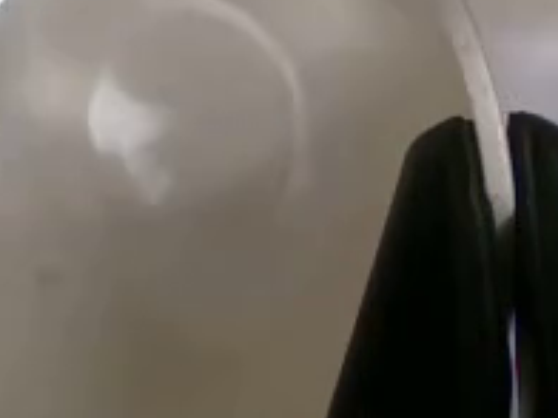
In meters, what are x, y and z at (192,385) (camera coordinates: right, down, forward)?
(-0.016, 0.034, 0.186)

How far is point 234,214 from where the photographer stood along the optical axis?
191 mm

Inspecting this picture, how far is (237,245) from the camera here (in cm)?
19.0

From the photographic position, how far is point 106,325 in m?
0.195

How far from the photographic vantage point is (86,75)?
0.194 meters

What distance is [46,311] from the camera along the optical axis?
0.196 metres

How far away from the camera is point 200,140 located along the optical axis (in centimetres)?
19.1

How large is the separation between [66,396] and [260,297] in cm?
4.2

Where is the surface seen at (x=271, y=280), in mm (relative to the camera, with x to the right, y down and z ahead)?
(-1, 14, 187)

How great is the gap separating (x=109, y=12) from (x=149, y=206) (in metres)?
0.039

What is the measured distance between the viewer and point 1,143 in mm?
197

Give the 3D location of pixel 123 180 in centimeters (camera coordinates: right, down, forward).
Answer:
(-3.1, -0.6, 19.6)

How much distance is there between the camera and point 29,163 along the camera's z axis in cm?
19.8

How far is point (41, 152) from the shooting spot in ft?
0.649
